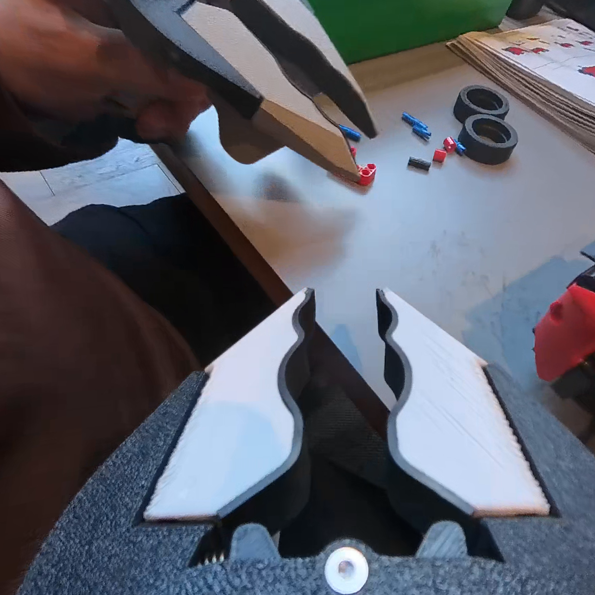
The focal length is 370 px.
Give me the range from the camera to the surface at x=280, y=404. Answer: 0.083 m
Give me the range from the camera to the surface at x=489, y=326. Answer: 0.190 m
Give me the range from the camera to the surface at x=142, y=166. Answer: 1.323 m
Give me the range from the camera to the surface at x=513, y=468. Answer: 0.062 m
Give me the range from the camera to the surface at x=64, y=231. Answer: 0.361 m
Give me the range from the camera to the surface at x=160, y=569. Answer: 0.055 m
